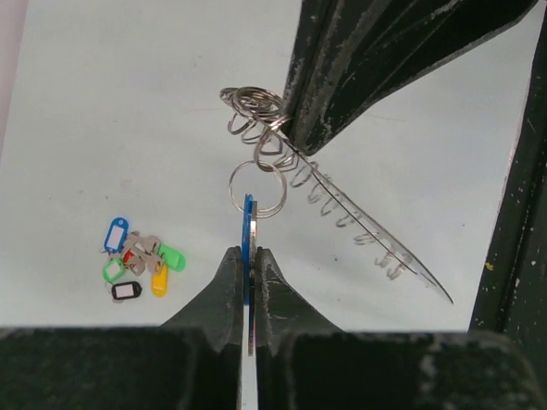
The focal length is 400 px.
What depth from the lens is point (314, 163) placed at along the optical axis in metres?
0.410

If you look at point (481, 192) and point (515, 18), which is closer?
point (515, 18)

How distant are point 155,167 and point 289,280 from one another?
225 millimetres

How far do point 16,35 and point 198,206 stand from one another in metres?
0.448

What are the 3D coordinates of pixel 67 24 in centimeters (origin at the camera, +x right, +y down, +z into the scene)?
(-30.9, -27.0, 57.9)

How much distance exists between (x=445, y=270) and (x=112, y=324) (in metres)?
0.414

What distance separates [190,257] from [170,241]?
3.5 centimetres

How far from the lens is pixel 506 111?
14.17 inches

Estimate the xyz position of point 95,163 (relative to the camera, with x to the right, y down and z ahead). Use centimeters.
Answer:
(-24.9, -5.8, 54.5)

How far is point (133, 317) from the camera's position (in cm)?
50.8

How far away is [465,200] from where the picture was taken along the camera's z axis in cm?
36.9

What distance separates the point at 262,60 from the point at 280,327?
419 mm

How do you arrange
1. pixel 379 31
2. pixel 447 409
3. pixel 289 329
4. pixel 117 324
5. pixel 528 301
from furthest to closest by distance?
1. pixel 117 324
2. pixel 528 301
3. pixel 379 31
4. pixel 289 329
5. pixel 447 409

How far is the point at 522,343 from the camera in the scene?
34.3cm

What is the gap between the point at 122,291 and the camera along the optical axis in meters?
0.511

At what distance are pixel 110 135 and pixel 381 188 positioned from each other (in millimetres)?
366

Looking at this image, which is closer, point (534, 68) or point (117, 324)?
point (534, 68)

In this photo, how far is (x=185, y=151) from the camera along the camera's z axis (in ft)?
1.596

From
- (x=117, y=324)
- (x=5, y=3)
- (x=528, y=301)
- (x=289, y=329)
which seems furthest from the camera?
(x=5, y=3)

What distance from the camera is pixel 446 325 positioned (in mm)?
369

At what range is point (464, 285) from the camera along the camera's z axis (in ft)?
1.200

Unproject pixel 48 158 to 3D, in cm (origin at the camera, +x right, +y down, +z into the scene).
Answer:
(-33.9, -7.0, 58.2)

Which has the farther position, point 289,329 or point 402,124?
point 402,124
